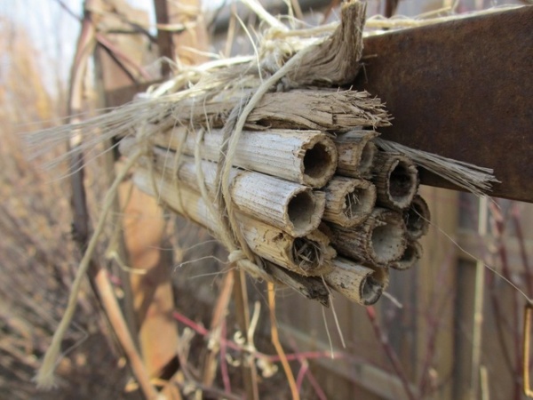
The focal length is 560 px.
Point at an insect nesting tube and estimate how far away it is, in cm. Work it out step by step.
Position in the image: (373, 238)
Endpoints: (333, 246), (404, 232)
Size in the image = √((404 - 333)² + (246 - 232)²) = 72 px
True size ≈ 2.2 cm
Distance = focal length × true size / size in the image = 560 × 2.2 / 72 = 17.1 cm
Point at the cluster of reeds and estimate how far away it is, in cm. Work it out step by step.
Position in the image: (298, 194)
Endpoints: (123, 143), (424, 231)
Size in the image = √((424 - 123)² + (231 - 143)²) = 314 px
True size ≈ 9.4 cm
Distance = focal length × true size / size in the image = 560 × 9.4 / 314 = 16.8 cm
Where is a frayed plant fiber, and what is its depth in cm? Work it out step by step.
Position in the image: (447, 168)
Endpoints: (376, 140), (491, 185)
Size in the image = √((491 - 376)² + (185 - 140)²) = 123 px
True size ≈ 3.6 cm
Distance = focal length × true size / size in the image = 560 × 3.6 / 123 = 16.4 cm
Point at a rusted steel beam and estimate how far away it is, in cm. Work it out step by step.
Position in the image: (460, 92)
Endpoints: (108, 95), (531, 116)
Size in the image = √((531 - 108)² + (116 - 95)²) = 424 px
True size ≈ 12.1 cm
Distance = focal length × true size / size in the image = 560 × 12.1 / 424 = 16.0 cm
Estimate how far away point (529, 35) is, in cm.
14.7
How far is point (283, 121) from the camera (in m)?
0.17
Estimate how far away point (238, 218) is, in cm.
18.5
